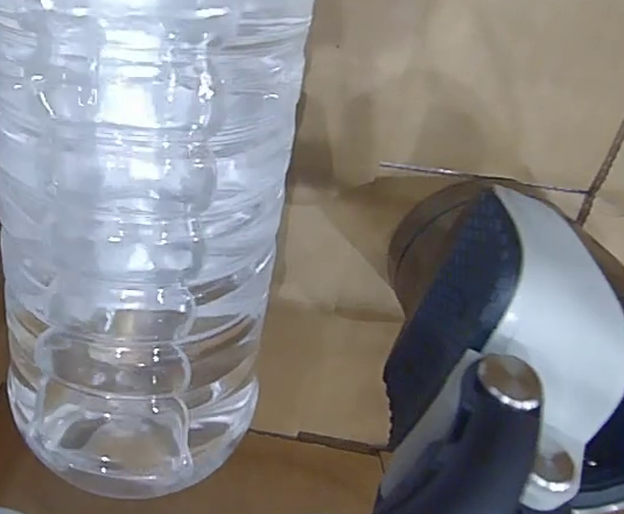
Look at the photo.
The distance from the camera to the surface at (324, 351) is 20.9 centimetres.
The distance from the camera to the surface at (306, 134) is 16.7 centimetres.
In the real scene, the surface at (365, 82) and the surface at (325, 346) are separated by 9.3 centimetres, point to point.
